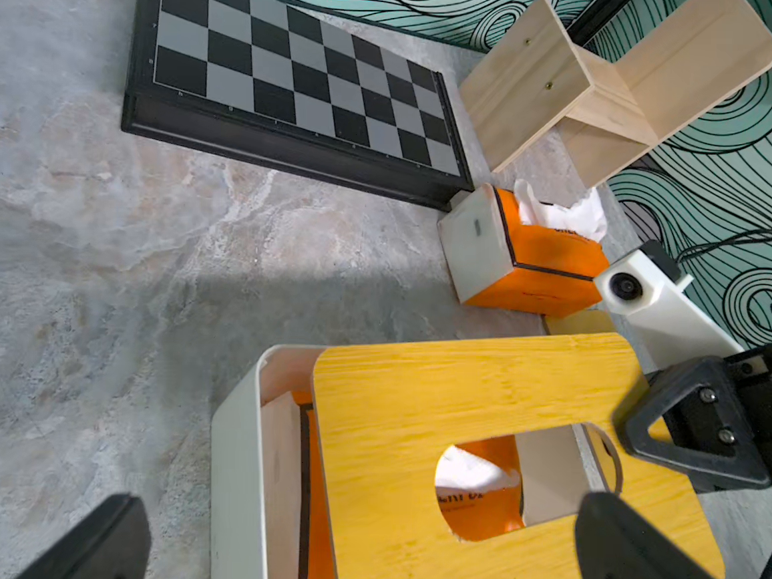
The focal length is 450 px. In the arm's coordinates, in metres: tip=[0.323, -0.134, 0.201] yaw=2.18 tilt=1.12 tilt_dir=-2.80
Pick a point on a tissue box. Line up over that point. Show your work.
Tissue box: at (527, 268)
Spot straight below the gripper: (188, 554)
Error right in the image ≈ 0.224 m
Error up in the image ≈ 0.192 m
Image right, in the arm's axes = (cos(yaw), sin(yaw)) = (cos(2.18), sin(2.18)) = (-0.572, 0.820)
Image up, in the arm's axes = (-sin(yaw), cos(yaw)) = (-0.820, -0.572)
Move = error right × image right + error up × image up = 0.224 × (-0.572, 0.820) + 0.192 × (-0.820, -0.572) = (-0.286, 0.074) m
New position = tip + move = (0.323, -0.134) + (-0.286, 0.074) = (0.037, -0.060) m
Distance to move = √((-0.286)² + 0.074²) = 0.295 m
Lined up before moving (within 0.02 m)? 0.295 ≥ 0.02, so no
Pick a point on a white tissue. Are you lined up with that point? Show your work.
White tissue: at (580, 218)
Spot straight below the gripper: (188, 554)
Error right in the image ≈ 0.286 m
Error up in the image ≈ 0.249 m
Image right, in the arm's axes = (cos(yaw), sin(yaw)) = (cos(2.18), sin(2.18)) = (-0.572, 0.820)
Image up, in the arm's axes = (-sin(yaw), cos(yaw)) = (-0.820, -0.572)
Move = error right × image right + error up × image up = 0.286 × (-0.572, 0.820) + 0.249 × (-0.820, -0.572) = (-0.368, 0.092) m
New position = tip + move = (0.323, -0.134) + (-0.368, 0.092) = (-0.045, -0.042) m
Distance to move = √((-0.368)² + 0.092²) = 0.379 m
Lined up (within 0.02 m)? 0.379 ≥ 0.02, so no
